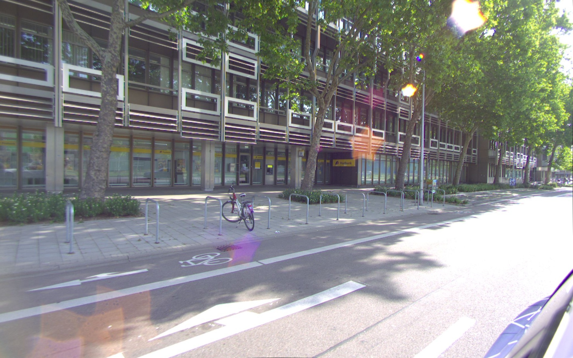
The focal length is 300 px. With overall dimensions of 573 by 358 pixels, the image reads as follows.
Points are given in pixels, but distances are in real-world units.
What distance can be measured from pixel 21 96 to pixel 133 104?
409 centimetres

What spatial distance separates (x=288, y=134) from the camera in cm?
2022

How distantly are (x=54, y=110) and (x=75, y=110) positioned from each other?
54.2 inches

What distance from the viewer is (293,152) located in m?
22.9

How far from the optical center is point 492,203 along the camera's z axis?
58.7 ft

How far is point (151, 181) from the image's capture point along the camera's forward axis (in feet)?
60.7

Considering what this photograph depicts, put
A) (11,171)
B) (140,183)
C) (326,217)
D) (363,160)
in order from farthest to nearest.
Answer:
(363,160), (140,183), (11,171), (326,217)

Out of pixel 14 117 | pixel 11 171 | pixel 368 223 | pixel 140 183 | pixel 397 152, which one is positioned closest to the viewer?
pixel 368 223

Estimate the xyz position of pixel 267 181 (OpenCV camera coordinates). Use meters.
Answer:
(-1.22, 0.51, 24.53)

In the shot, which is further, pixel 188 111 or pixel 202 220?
pixel 188 111

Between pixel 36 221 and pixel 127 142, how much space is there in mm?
10983

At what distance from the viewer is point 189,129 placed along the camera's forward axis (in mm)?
16779

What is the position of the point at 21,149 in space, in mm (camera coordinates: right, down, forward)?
(-12837, -1219, 14583)

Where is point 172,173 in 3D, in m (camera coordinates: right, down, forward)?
(-7.15, -0.12, 19.20)

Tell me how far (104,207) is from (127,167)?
9.88m

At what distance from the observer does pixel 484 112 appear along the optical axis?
2279 cm

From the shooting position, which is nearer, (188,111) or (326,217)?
(326,217)

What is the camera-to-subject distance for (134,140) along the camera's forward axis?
18.1 metres

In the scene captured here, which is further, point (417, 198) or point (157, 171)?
point (157, 171)

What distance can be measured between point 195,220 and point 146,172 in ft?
37.2

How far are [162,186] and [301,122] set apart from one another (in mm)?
10768

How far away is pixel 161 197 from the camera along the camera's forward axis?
14.0 m

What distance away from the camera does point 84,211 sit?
334 inches
